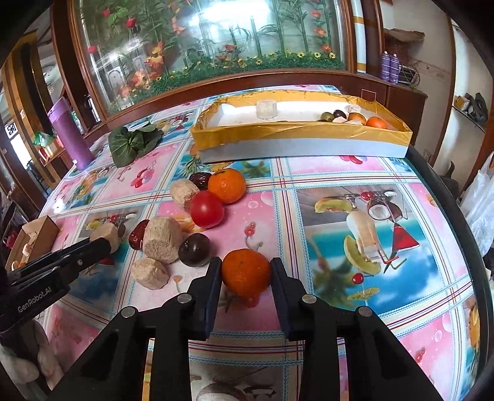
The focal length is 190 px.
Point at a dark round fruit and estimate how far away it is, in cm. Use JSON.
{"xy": [195, 250], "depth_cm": 12.7}
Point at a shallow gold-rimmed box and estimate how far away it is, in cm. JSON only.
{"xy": [293, 139], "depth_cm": 19.1}
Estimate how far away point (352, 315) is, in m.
0.06
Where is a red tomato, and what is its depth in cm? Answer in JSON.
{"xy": [206, 209], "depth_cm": 15.0}
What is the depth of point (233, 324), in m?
0.11
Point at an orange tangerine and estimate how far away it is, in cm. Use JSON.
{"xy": [245, 276], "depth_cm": 10.2}
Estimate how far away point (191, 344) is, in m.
0.10
